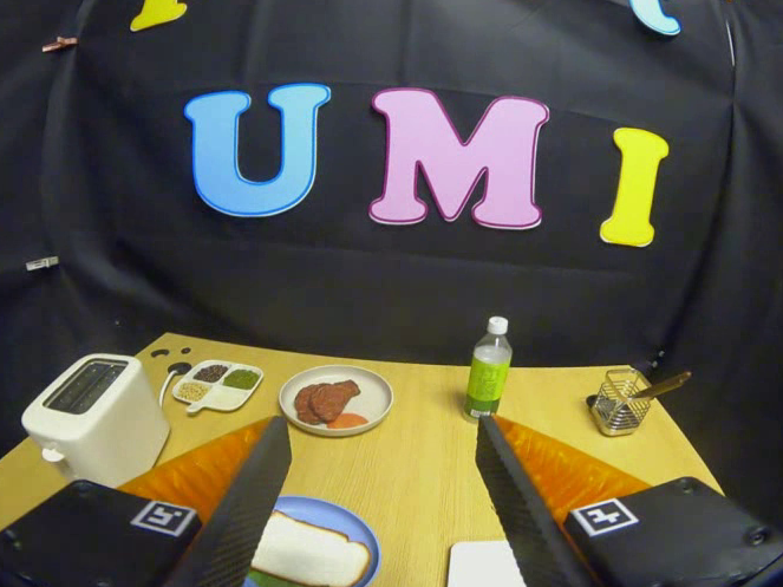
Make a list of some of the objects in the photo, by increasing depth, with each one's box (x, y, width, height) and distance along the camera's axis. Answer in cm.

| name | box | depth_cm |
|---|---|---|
| white toaster | [21, 353, 148, 135] | 32.9 |
| metal wire basket | [590, 367, 61, 69] | 54.7 |
| green labeled bottle | [464, 317, 47, 103] | 56.3 |
| brown meat piece | [311, 380, 49, 44] | 63.0 |
| white round plate | [278, 364, 115, 73] | 66.7 |
| colorful foam letter | [370, 89, 179, 140] | 69.8 |
| colorful foam letter | [184, 84, 147, 133] | 70.8 |
| colorful foam letter | [600, 128, 70, 119] | 73.2 |

